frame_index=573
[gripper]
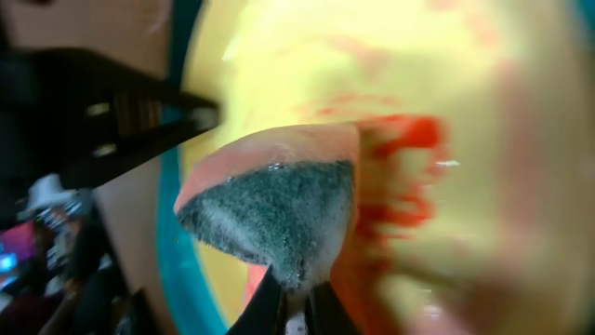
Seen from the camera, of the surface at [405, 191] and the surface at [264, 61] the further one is the surface at [264, 61].
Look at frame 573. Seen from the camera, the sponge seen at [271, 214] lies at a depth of 3.3 inches.
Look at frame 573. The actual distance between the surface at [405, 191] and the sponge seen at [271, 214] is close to 1.9 inches.
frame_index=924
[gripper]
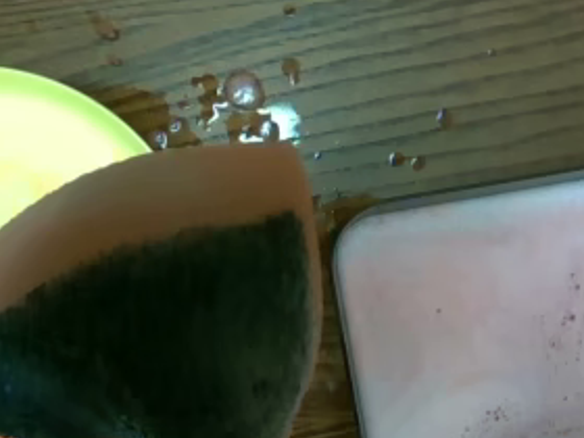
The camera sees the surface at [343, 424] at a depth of 12.5 inches.
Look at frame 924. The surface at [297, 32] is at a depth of 12.3 inches.
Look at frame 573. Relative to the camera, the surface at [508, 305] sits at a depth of 3.2 inches.
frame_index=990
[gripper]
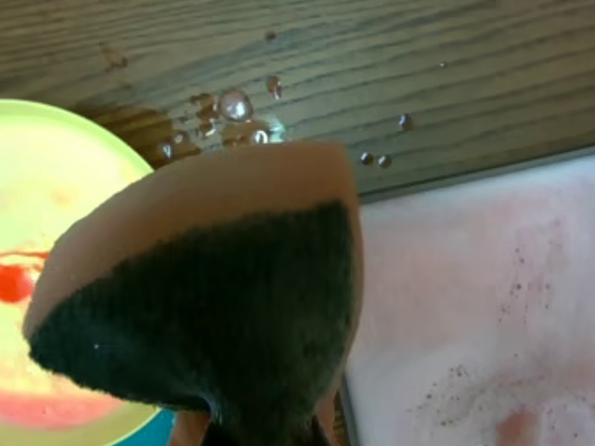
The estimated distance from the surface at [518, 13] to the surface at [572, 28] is 1.2 inches.
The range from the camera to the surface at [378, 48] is 12.1 inches.
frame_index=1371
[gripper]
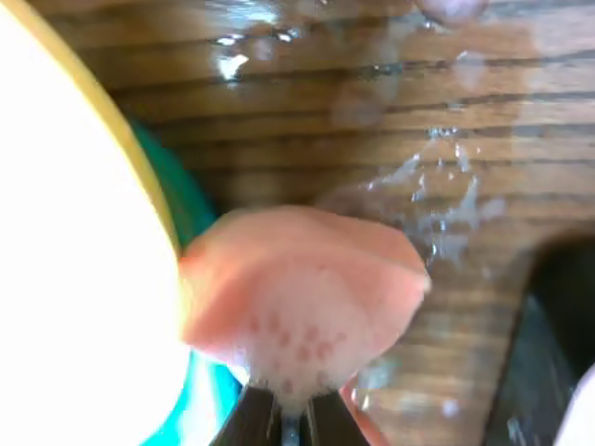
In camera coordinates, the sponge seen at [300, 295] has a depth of 3.0 inches.
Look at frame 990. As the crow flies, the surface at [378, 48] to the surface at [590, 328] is 7.3 inches.
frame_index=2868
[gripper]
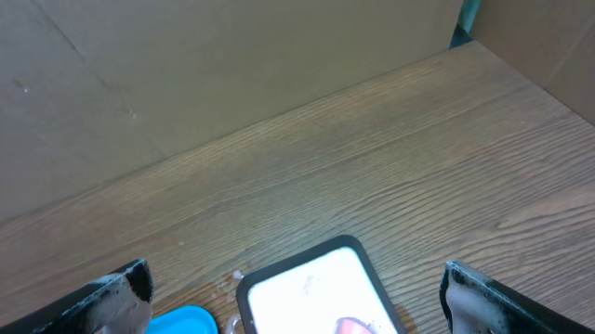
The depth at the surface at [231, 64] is 20.7 inches.
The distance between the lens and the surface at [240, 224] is 20.4 inches.
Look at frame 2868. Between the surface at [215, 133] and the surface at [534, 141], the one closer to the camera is the surface at [534, 141].
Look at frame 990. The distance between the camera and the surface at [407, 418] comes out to 12.3 inches.
